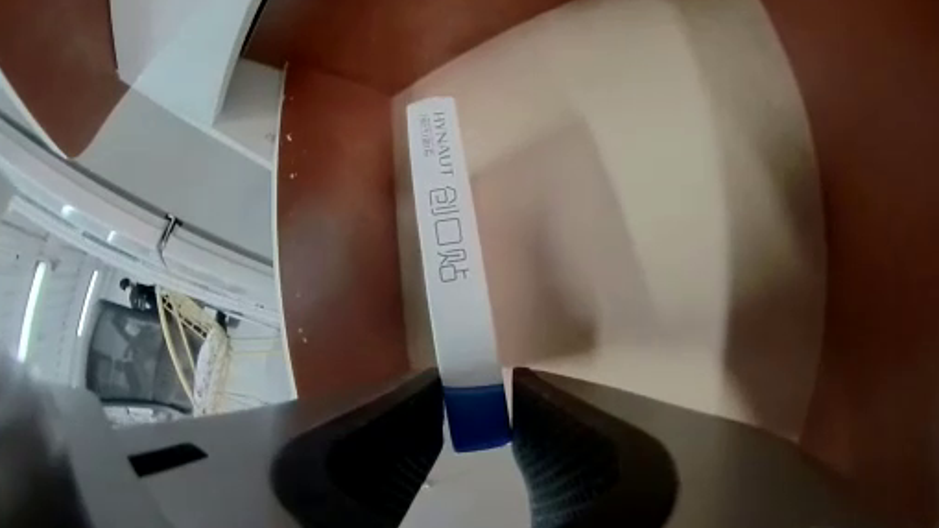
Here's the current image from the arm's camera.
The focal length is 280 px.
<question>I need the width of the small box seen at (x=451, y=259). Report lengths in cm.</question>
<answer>2.1 cm</answer>
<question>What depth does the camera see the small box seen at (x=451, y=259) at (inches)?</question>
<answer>3.9 in</answer>
